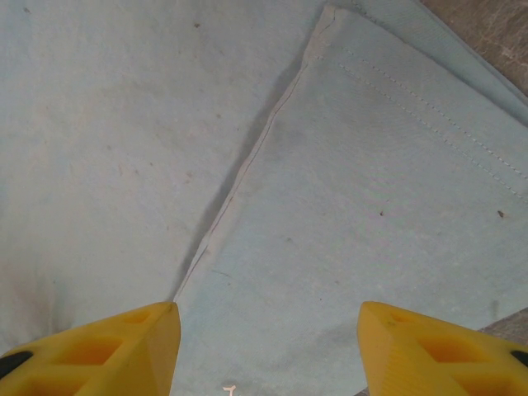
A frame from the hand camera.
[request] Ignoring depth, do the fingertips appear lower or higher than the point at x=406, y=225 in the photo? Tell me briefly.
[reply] In the photo, the fingertips appear lower than the point at x=406, y=225.
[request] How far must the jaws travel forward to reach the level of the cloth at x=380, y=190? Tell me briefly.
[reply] 71 mm from the fingertips.
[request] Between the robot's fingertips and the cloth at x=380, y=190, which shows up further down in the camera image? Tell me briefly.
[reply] In the camera image, the robot's fingertips appear further down.
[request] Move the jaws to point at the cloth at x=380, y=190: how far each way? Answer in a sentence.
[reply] That's 54 mm to the right and 7 mm up.
